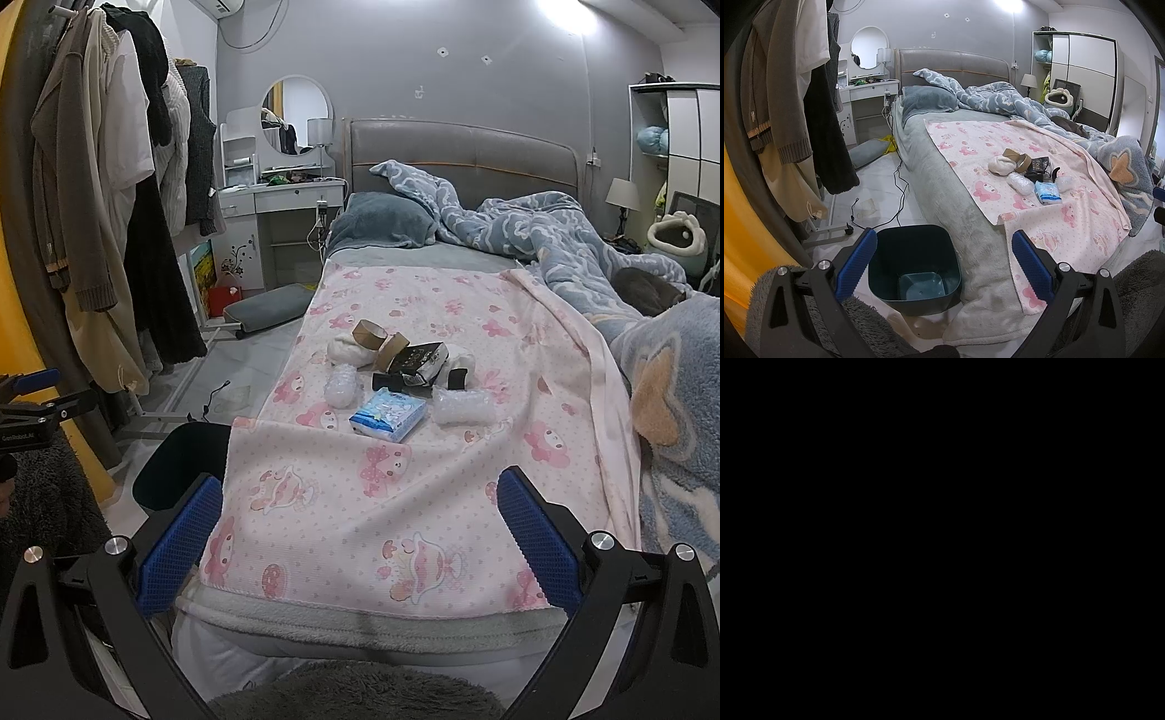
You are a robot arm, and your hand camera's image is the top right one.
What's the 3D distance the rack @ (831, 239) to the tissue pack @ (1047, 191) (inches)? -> approx 36.7 inches
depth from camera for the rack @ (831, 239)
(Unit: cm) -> Maybe 69.9 centimetres.
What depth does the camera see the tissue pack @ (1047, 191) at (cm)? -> 31.4 centimetres or so.
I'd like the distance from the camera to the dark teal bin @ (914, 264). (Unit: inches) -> I'd estimate 22.4 inches.
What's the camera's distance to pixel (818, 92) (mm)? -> 389 millimetres from the camera.
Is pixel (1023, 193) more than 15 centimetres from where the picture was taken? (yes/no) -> Yes
